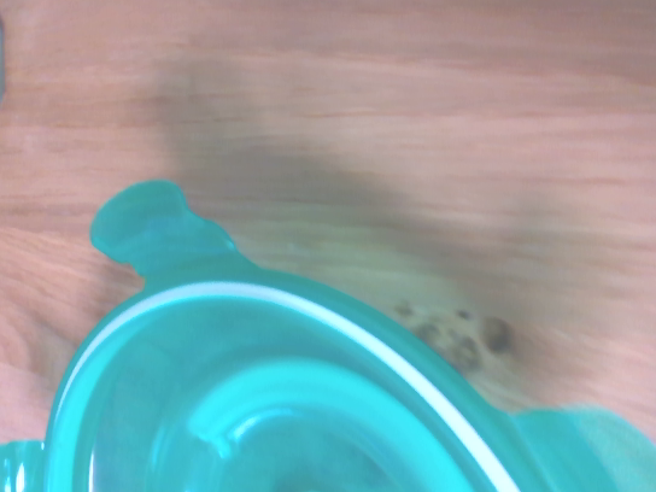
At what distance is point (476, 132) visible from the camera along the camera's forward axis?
0.172 m

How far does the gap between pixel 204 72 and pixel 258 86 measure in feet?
0.064

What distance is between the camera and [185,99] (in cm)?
21.4

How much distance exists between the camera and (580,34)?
0.158 meters

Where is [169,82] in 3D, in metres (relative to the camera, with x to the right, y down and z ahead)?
(-0.047, -0.049, 0.217)

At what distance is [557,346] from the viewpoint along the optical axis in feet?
0.553

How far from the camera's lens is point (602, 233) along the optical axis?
6.34 inches

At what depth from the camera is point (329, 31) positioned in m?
0.188

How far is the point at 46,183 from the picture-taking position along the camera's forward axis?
0.817ft

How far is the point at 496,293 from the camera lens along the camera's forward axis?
6.86 inches

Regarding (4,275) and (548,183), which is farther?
(4,275)

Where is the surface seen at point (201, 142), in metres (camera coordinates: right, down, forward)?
(-0.037, -0.030, 0.213)

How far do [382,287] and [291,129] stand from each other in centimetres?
5.0

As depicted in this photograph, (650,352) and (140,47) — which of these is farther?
(140,47)

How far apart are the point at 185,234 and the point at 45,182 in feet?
0.212

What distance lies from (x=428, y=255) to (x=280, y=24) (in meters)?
0.074

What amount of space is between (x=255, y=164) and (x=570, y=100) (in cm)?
8.6

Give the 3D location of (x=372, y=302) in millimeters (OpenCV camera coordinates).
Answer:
(11, 15, 190)

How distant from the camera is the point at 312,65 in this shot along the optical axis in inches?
7.56

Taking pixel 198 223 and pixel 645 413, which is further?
pixel 198 223

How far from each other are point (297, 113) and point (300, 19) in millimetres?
24
